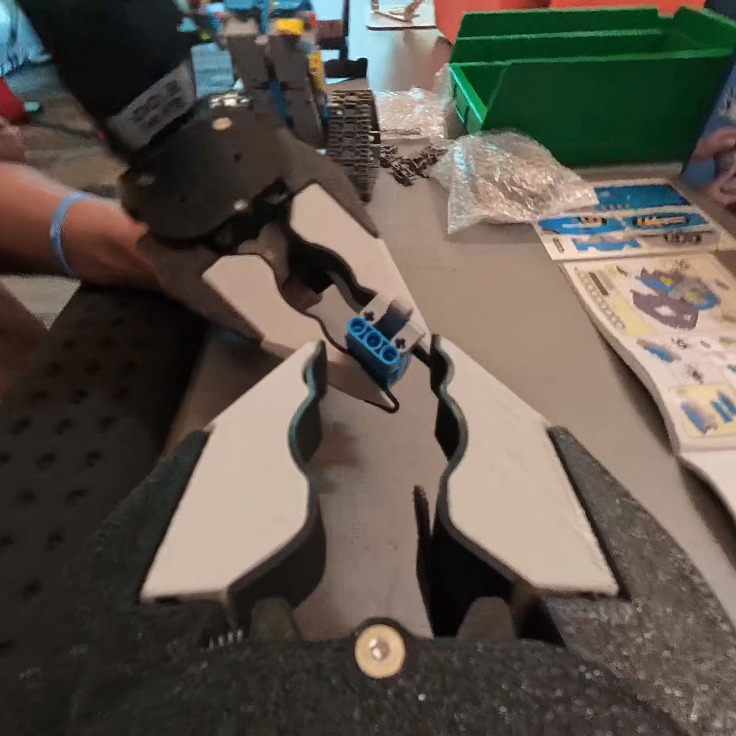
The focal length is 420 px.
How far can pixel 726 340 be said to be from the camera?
26.9cm

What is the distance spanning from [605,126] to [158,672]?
550mm

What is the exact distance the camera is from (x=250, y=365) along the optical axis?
29.1cm

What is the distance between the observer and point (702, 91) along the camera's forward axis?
16.09 inches

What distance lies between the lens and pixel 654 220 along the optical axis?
391 mm

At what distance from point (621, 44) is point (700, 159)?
24.5cm

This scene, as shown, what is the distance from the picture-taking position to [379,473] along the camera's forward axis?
231 mm

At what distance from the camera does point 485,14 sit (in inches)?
20.57

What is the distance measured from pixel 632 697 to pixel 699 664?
14 millimetres

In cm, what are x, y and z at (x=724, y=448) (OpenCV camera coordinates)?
(20.2, 4.7, 22.6)

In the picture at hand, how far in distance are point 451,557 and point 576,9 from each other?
0.694m

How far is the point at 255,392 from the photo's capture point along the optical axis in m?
0.107

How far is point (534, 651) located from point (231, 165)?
210mm

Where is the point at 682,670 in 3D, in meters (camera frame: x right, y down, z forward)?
(0.040, 0.039, 0.050)

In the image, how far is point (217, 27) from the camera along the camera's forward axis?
317mm

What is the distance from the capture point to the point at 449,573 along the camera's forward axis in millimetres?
72

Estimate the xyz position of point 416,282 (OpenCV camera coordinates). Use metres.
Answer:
(0.040, -0.068, 0.344)

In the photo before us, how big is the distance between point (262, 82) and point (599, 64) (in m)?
0.304
